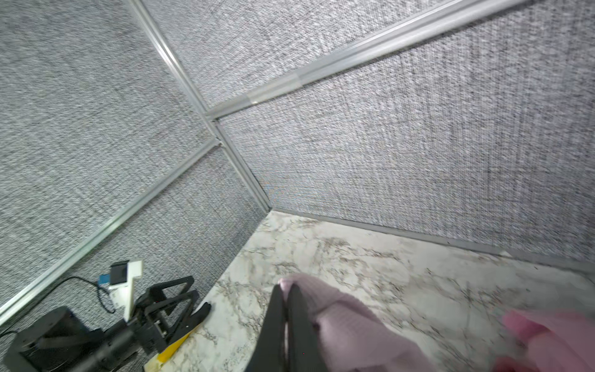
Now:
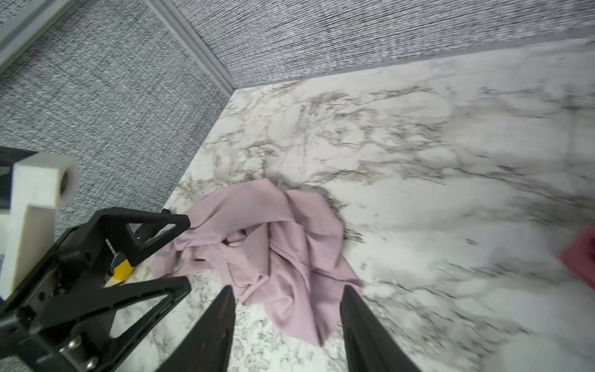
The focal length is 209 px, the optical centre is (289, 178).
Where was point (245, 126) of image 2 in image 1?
[276, 245]
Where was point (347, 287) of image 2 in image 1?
moved
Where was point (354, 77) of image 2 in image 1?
[355, 232]
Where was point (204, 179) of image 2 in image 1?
[240, 282]
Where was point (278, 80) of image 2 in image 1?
[303, 212]
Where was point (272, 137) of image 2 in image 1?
[296, 262]
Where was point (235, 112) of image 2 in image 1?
[270, 230]
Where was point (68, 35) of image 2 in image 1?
[183, 180]
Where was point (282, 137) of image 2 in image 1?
[303, 264]
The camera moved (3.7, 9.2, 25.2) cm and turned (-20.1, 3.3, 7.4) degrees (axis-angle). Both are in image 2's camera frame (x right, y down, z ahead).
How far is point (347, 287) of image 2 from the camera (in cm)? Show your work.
Same point in image 1: it moved, so can't triangulate
Estimated depth ≈ 9.1 cm
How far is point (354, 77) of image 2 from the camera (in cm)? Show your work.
Same point in image 1: (355, 232)
Lens distortion: small, but non-square pixels can throw off triangulation
Estimated depth ≈ 43.2 cm
